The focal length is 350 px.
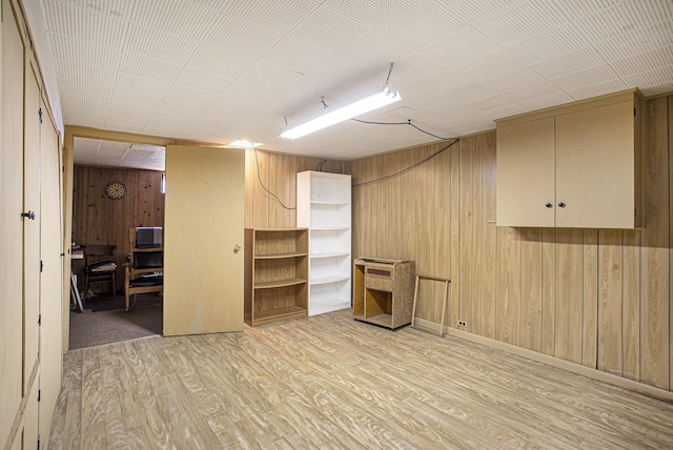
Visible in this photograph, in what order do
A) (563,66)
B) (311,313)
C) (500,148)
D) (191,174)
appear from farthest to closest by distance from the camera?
(311,313), (191,174), (500,148), (563,66)

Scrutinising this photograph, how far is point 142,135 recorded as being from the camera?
4121mm

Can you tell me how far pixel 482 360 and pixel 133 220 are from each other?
263 inches

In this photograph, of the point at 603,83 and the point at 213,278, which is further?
the point at 213,278

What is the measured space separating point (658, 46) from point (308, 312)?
173 inches

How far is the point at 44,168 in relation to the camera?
2.04 m

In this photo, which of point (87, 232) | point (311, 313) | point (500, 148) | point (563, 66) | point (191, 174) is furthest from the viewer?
point (87, 232)

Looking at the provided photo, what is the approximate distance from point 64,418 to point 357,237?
414cm

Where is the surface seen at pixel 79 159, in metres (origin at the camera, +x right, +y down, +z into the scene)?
(-4.39, -1.12, 5.96)

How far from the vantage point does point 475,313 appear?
4.05 m

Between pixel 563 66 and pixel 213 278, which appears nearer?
pixel 563 66

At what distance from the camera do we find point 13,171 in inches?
48.4

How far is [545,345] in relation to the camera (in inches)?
136

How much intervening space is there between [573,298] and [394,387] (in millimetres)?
1903

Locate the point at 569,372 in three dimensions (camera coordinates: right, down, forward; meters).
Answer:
(2.15, 1.37, 3.23)

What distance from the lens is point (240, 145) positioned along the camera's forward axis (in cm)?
477

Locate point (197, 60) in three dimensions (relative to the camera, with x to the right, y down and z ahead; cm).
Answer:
(-89, -105, 224)

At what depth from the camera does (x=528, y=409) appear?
8.50ft

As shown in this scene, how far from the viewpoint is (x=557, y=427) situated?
238 cm

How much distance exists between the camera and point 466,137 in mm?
4133

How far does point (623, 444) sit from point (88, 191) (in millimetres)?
8058

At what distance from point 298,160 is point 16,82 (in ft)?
13.8
